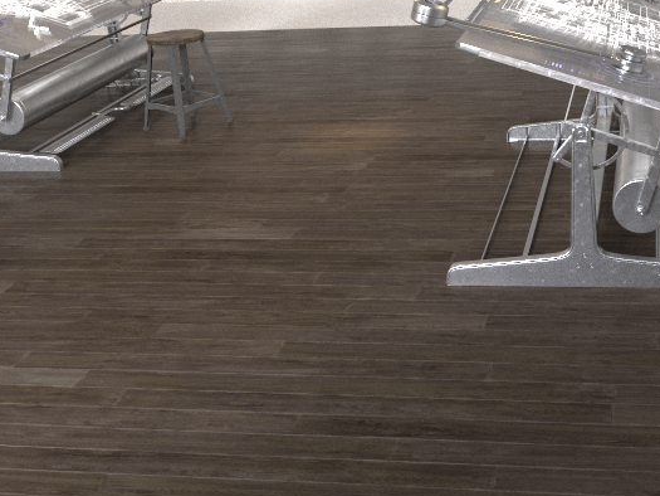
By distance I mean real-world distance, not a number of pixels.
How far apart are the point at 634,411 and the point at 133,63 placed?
466 cm

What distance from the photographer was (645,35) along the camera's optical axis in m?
4.17

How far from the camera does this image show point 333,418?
320 centimetres

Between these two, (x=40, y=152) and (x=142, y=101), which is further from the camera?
(x=142, y=101)

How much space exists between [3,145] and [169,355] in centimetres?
306

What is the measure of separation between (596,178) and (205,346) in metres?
1.75

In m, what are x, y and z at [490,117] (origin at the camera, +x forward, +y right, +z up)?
(5.92, 0.86, 0.70)

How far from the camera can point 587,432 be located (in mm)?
2978

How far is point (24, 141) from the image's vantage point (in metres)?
6.36

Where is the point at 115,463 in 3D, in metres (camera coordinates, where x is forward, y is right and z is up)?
(3.13, -0.57, -0.58)

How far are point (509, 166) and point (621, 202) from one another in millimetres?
1384

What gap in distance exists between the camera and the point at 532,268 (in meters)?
3.84

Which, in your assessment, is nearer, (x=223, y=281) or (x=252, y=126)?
(x=223, y=281)

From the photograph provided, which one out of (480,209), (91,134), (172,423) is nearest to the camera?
(172,423)

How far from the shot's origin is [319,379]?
11.2 feet

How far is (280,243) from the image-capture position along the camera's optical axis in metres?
4.51

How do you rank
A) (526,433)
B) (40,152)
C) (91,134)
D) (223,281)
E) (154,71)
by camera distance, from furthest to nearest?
(154,71), (91,134), (40,152), (223,281), (526,433)

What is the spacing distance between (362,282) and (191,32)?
104 inches

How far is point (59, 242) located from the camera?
479 cm

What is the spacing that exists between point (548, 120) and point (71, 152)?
2531 mm

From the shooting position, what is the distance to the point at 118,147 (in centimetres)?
606

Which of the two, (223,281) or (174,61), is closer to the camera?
(223,281)

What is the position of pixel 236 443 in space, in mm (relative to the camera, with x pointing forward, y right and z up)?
(3146, -250, -533)
